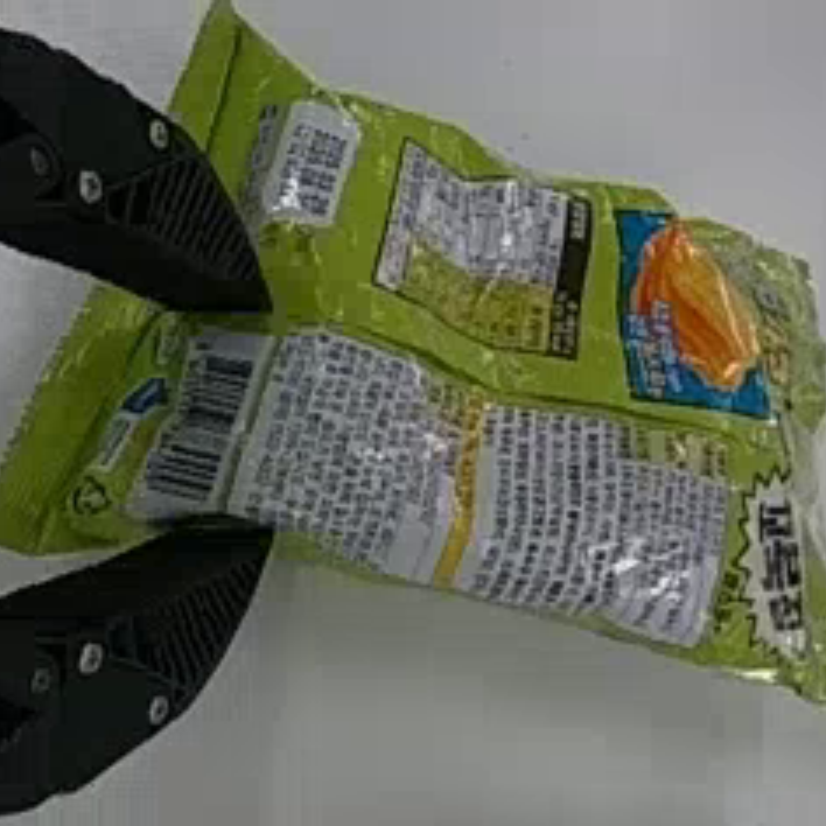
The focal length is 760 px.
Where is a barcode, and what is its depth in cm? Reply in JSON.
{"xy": [183, 463], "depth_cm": 17.4}
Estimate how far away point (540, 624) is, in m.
0.23
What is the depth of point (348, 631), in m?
0.21
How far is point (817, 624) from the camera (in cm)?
23.5
